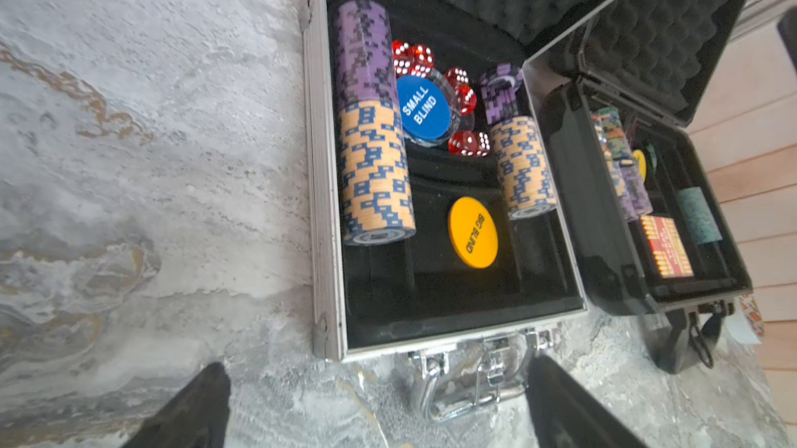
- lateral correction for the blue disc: Right.
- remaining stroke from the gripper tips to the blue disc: 165 mm.
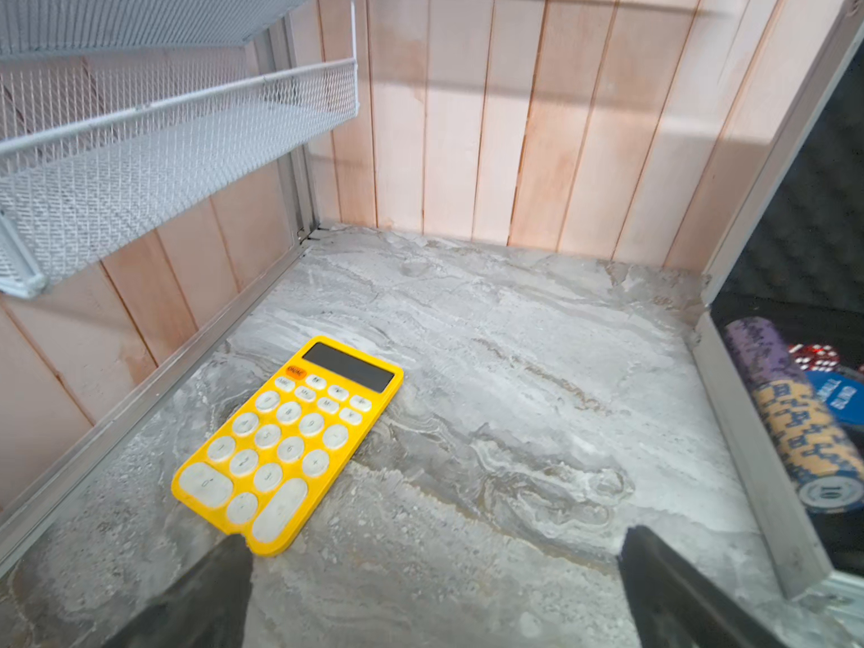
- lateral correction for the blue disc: Right.
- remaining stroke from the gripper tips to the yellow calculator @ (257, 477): 101 mm.
